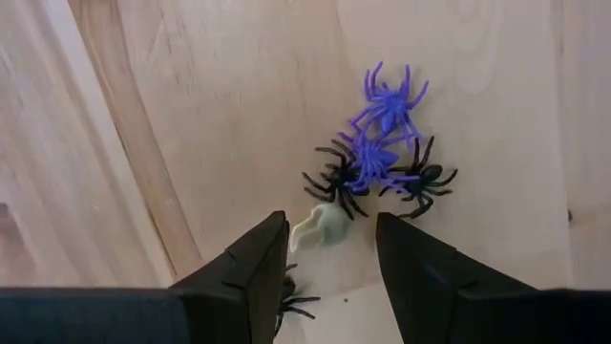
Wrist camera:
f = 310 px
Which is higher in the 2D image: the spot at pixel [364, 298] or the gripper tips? The gripper tips are higher in the 2D image.
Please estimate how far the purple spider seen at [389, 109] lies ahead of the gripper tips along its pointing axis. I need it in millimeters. 22 mm.
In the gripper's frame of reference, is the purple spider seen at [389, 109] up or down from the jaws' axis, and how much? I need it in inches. Move 1.5 in up.
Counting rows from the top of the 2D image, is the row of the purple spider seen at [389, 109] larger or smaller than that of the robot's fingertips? The row number is smaller for the purple spider seen at [389, 109].
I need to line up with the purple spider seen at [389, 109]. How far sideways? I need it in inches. About 0.8 in to the right.
